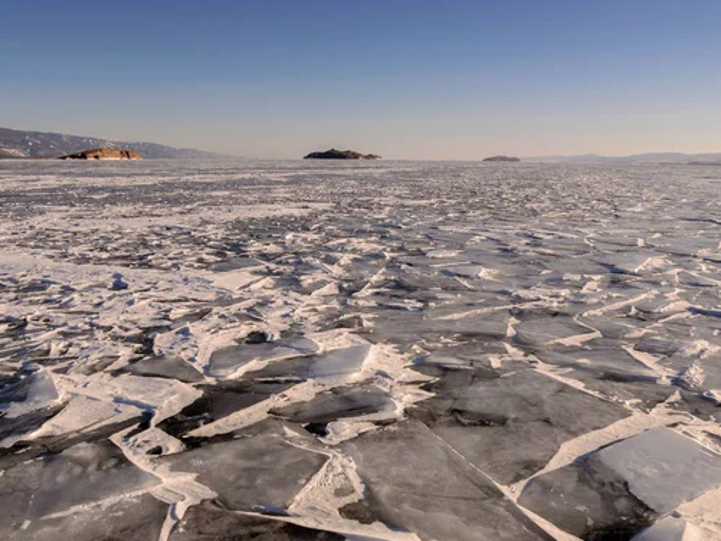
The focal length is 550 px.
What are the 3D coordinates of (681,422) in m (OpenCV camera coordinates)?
(1.04, 0.49, 1.79)

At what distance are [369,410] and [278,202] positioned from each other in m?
7.93

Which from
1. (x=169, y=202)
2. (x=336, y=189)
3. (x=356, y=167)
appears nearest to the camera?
(x=169, y=202)

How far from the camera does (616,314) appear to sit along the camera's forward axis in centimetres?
299

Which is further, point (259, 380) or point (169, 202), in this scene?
point (169, 202)

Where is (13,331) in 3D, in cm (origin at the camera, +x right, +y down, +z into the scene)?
(-171, 30, 267)

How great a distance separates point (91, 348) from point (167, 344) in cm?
33

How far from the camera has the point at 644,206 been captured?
28.9 feet

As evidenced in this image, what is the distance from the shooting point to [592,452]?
64.0 inches

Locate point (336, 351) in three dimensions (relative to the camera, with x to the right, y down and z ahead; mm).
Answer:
(-110, 363, 2443)

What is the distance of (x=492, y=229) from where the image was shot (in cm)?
622

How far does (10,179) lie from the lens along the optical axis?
1568cm

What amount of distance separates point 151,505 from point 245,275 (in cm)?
264

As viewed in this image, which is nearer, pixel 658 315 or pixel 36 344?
pixel 36 344

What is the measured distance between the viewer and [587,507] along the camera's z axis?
4.48ft

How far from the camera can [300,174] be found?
20.4 m

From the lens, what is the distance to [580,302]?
3.21 metres

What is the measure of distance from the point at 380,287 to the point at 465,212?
15.5 ft

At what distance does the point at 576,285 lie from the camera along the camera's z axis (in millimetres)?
3624

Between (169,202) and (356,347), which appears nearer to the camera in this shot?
(356,347)

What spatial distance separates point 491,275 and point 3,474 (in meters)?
3.15

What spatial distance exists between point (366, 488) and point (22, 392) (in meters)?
1.40

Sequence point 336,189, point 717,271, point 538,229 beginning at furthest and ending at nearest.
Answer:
point 336,189, point 538,229, point 717,271
